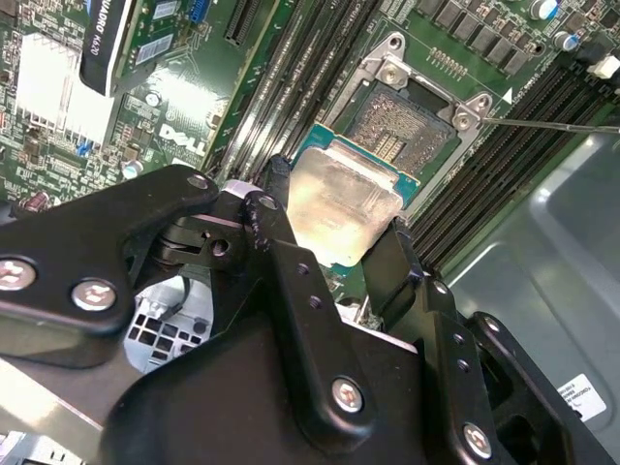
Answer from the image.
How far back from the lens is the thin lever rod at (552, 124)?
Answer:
19.6 cm
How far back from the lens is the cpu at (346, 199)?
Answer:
14.1 cm
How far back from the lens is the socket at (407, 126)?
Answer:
20.2 cm
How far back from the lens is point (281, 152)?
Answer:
21.2 cm
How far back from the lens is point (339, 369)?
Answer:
6.5 cm
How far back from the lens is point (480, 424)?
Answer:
7.1 cm
